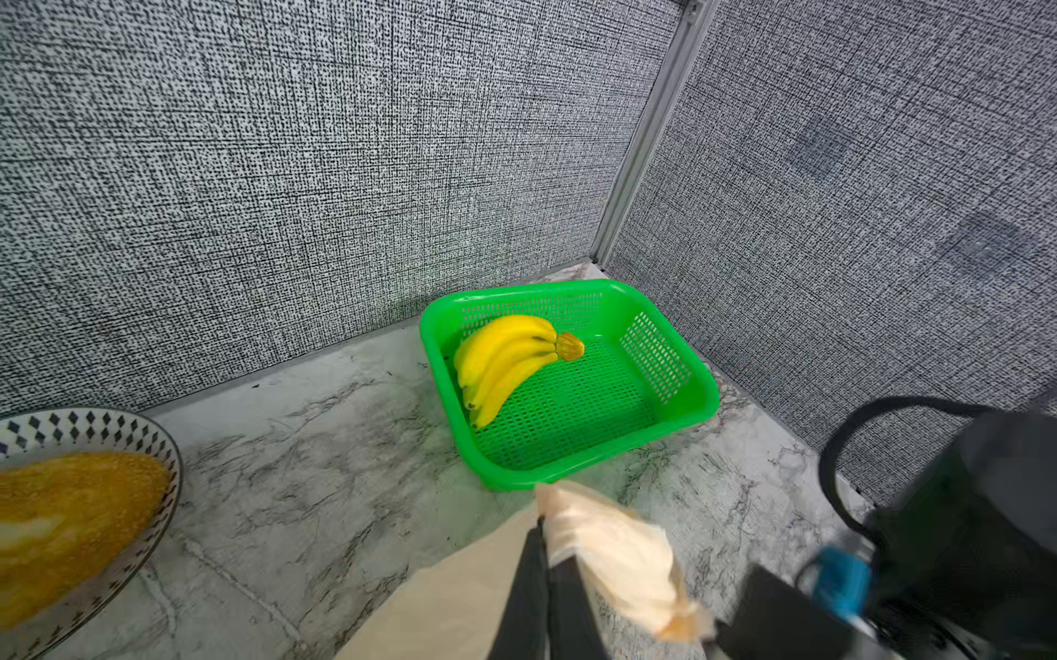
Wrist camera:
The width of the green basket is 0.25 m.
